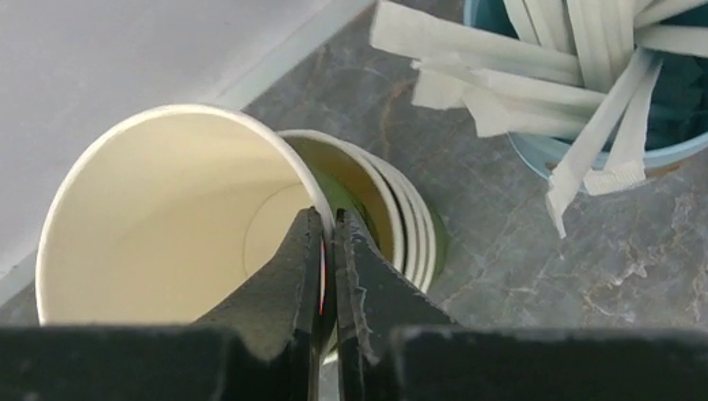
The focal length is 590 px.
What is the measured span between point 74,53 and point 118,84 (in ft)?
0.153

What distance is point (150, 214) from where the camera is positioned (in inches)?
7.13

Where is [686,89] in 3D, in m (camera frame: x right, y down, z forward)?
(0.175, -0.059, 0.309)

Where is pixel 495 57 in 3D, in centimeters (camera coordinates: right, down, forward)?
(5.0, -5.0, 20.5)

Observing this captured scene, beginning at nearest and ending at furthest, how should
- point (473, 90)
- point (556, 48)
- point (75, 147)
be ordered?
1. point (473, 90)
2. point (556, 48)
3. point (75, 147)

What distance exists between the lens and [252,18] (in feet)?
1.253

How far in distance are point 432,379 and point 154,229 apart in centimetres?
16.6

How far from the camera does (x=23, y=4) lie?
10.82 inches

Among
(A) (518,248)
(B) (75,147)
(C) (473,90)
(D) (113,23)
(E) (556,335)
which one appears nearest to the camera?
(E) (556,335)

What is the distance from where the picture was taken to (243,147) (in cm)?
17.2

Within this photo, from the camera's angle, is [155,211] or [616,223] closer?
[155,211]

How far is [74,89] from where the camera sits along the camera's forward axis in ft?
1.137

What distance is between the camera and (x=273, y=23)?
1.318 feet

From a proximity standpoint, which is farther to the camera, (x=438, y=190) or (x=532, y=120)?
(x=438, y=190)

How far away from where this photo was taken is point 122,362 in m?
0.033

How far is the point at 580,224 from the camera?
0.341 metres

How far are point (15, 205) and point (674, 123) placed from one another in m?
0.429

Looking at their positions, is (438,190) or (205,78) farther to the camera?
(205,78)

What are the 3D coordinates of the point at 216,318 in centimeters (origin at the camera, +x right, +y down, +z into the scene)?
(-1.9, 1.6, 8.1)

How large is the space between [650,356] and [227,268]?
0.186 m

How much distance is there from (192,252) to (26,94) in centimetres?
20.5

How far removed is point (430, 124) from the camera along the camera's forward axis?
37.3cm

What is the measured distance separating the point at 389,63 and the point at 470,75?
23.0cm
